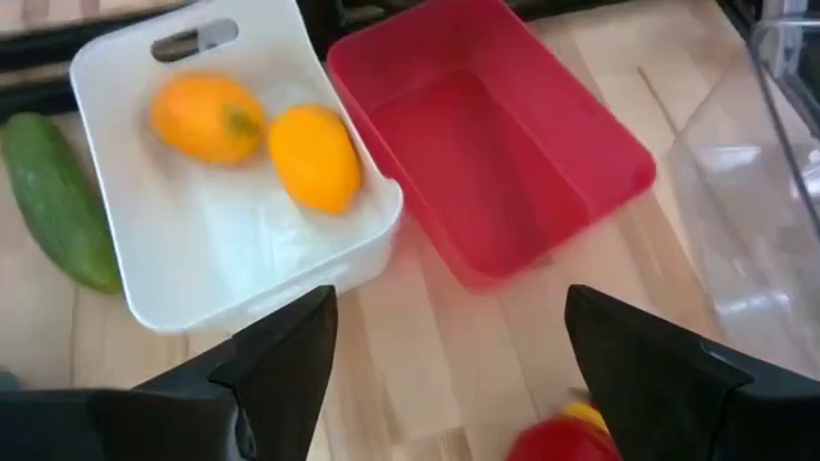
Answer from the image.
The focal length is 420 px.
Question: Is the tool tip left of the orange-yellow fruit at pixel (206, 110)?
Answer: No

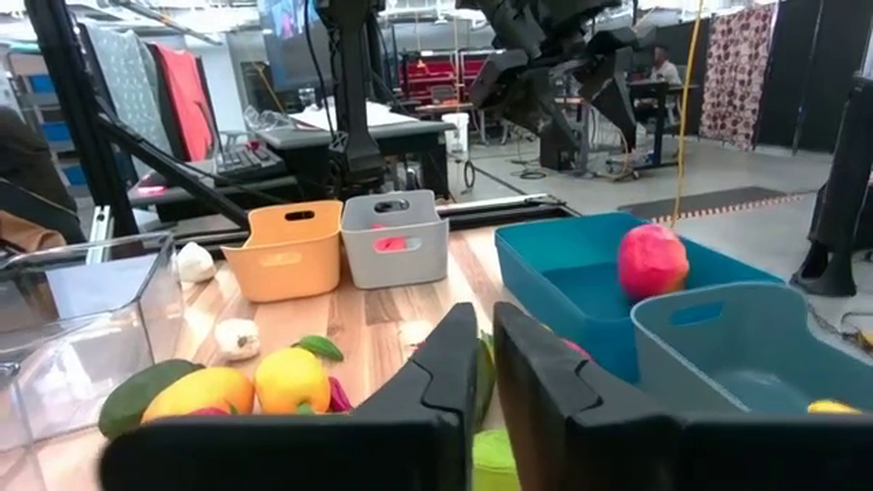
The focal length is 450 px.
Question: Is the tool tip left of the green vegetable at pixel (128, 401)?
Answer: No

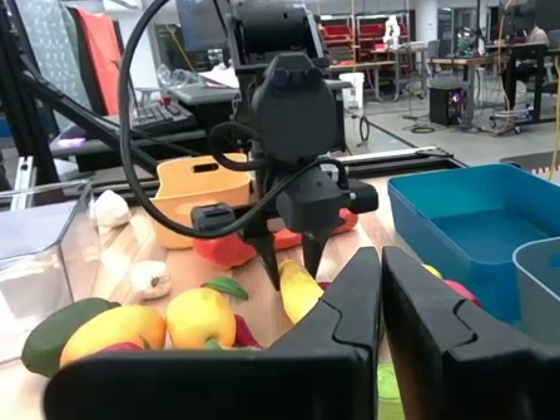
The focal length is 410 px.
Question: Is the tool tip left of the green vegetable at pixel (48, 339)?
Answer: No

